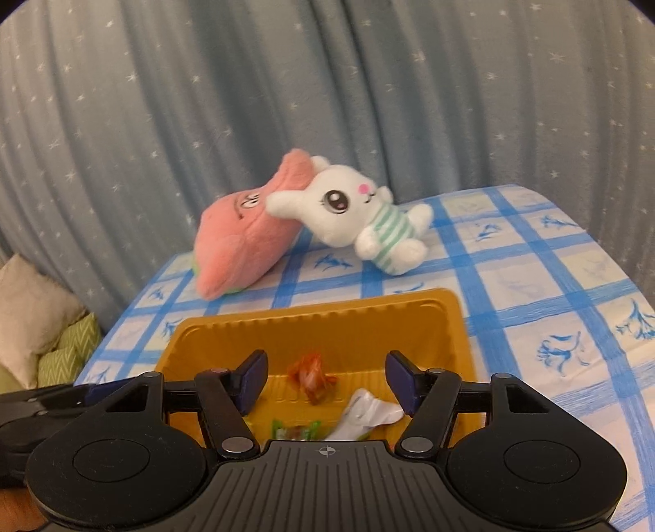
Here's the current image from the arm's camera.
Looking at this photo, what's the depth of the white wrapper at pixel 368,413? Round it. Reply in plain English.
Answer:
8 inches or so.
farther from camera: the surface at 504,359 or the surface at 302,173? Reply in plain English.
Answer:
That's the surface at 302,173.
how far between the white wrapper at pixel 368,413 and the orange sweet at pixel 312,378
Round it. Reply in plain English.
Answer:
The distance is about 2 inches.
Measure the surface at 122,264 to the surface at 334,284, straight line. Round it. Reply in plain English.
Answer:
Best guess: 28 inches.
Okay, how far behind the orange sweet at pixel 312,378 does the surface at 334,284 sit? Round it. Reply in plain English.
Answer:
The surface at 334,284 is farther by 6 inches.
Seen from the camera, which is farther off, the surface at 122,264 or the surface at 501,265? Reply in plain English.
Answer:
The surface at 122,264, by depth.
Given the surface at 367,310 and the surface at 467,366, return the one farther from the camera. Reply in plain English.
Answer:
The surface at 367,310.
